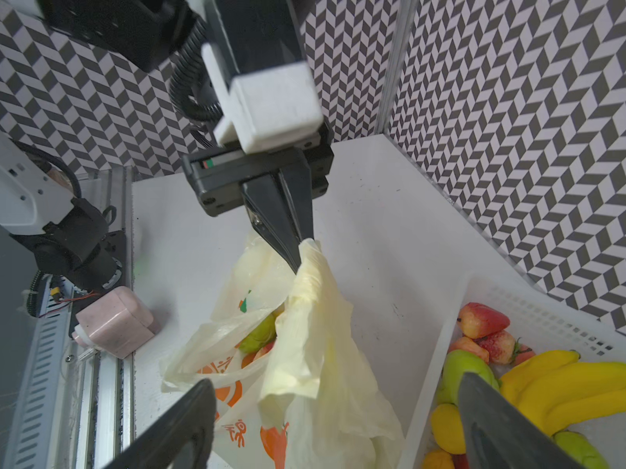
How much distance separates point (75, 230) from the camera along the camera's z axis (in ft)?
1.24

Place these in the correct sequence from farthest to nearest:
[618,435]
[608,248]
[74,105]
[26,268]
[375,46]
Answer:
[375,46] → [74,105] → [26,268] → [608,248] → [618,435]

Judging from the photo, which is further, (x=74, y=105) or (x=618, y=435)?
(x=74, y=105)

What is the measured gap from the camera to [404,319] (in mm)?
456

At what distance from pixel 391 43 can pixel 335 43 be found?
16.9cm

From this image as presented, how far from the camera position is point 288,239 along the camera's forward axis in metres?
0.16

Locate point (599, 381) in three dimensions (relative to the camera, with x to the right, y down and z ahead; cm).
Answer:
(34.3, 16.5, 28.8)

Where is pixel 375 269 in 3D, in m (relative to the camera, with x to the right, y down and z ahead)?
(0.129, 0.067, 0.524)

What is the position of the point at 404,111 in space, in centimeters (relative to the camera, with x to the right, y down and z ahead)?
(27.3, -33.7, 77.0)

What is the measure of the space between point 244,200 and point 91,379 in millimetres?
403

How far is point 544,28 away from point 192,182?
0.60 metres

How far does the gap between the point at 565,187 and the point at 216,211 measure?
568 millimetres

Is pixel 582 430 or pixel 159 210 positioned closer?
pixel 582 430

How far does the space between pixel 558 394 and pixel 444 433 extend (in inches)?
5.74

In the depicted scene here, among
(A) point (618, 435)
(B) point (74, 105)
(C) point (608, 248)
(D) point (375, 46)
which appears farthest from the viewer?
(D) point (375, 46)

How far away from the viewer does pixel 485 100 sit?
1.772 ft

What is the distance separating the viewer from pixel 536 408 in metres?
0.29

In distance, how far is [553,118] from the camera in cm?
43.4

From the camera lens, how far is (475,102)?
56.2cm

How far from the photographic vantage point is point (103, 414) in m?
0.35

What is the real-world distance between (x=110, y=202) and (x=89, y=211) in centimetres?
24.3

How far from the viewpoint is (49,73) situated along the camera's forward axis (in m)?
0.53

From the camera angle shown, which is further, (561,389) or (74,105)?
(74,105)
